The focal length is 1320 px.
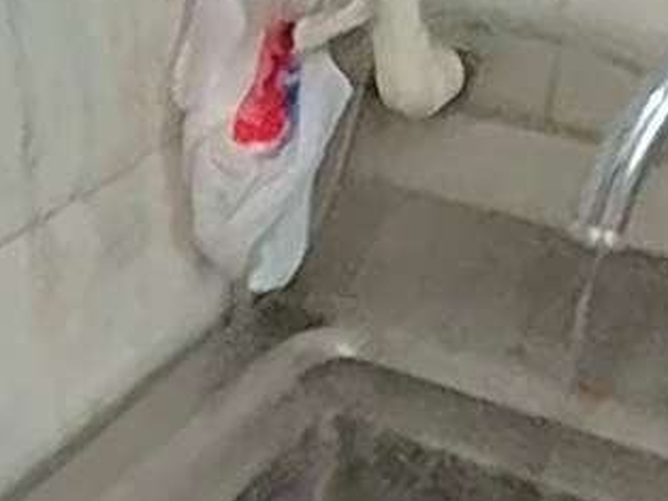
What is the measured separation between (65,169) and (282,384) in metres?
0.18

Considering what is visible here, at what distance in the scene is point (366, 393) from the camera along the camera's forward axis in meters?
0.69

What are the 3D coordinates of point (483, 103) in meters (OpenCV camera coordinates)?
(0.077, -0.076, 0.682)

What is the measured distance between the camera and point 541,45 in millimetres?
666

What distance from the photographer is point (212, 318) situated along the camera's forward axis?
711mm

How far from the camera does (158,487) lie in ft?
2.00

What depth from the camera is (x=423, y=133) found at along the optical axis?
693 millimetres

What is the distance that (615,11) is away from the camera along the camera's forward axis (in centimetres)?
64.0

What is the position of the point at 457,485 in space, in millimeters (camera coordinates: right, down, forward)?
(62, 118, 667)

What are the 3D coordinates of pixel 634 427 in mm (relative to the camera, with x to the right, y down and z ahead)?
(149, 88, 661)

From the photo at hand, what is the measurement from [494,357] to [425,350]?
0.121 ft

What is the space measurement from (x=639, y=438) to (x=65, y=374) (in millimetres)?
283

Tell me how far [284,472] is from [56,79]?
0.730 feet

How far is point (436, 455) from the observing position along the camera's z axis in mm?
665

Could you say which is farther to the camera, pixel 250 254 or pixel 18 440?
pixel 250 254

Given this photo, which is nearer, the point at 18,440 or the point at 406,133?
the point at 18,440

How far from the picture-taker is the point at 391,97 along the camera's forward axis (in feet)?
2.16

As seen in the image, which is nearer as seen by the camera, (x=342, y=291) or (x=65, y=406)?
(x=65, y=406)

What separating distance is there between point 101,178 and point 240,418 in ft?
0.47

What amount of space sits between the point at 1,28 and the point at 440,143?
26.0 centimetres

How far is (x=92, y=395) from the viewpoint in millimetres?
639
